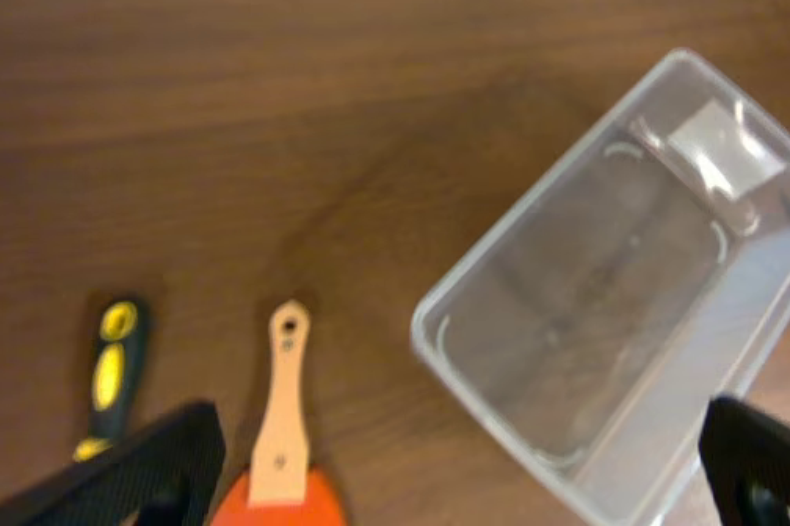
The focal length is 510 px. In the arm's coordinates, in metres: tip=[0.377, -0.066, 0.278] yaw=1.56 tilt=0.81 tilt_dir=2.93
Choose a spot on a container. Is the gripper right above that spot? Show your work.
Container: pixel (605, 317)
Going straight down, the gripper lands at: (379, 419)
Error right in the picture ≈ 0.182 m
Error up in the picture ≈ 0.084 m
Picture right, in the arm's axes = (cos(yaw), sin(yaw)) = (cos(1.56), sin(1.56)) = (0.011, 1.000)
Picture up, in the arm's axes = (-sin(yaw), cos(yaw)) = (-1.000, 0.011)
Move = error right × picture right + error up × picture up = 0.182 × (0.011, 1.000) + 0.084 × (-1.000, 0.011) = (-0.082, 0.183) m
Goal = tip + move = (0.377, -0.066) + (-0.082, 0.183) = (0.295, 0.117) m
Length of the move = √((-0.082)² + 0.183²) = 0.201 m
Lined up (within 0.02 m)? 0.201 ≥ 0.02, so no
